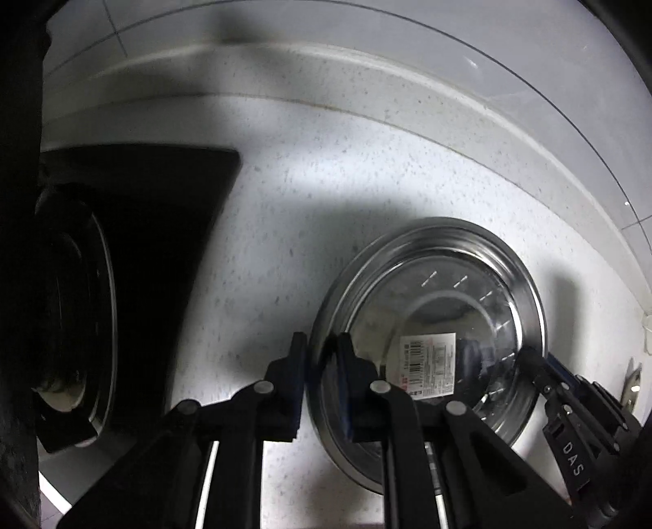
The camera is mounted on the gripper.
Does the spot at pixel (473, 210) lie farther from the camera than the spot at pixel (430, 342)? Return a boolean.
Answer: True
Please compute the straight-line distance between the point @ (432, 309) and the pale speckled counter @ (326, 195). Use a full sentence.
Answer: The estimated distance from the pale speckled counter @ (326, 195) to the point @ (432, 309) is 99 mm.
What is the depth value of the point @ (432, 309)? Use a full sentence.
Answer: The distance between the lens and the point @ (432, 309) is 129 mm.
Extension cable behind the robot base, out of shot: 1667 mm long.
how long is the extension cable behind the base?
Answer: 1667 mm
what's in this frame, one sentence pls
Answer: A wrist-camera view of black gripper parts over a pale speckled counter, with a round metal-rimmed item bearing a barcode sticker and a dark area at the left.
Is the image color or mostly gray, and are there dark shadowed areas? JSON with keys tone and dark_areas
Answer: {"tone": "mostly gray", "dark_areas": true}
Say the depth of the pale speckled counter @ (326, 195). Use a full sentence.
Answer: The camera sees the pale speckled counter @ (326, 195) at a depth of 162 mm.
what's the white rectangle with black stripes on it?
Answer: It's a barcode sticker.
